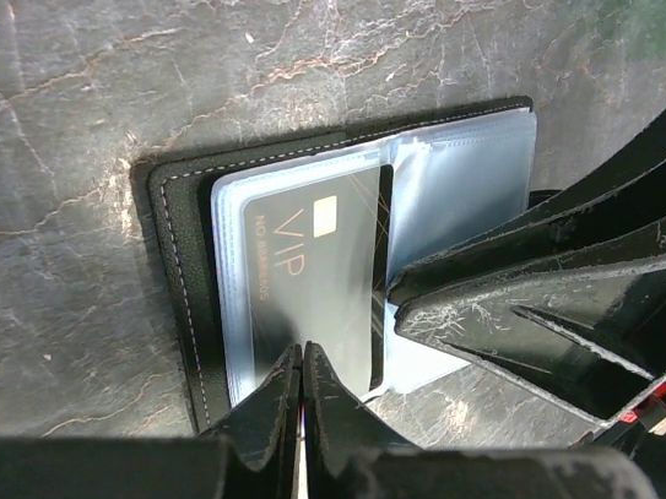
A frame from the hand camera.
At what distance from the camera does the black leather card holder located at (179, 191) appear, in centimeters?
11.6

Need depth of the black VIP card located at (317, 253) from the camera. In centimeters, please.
14.2

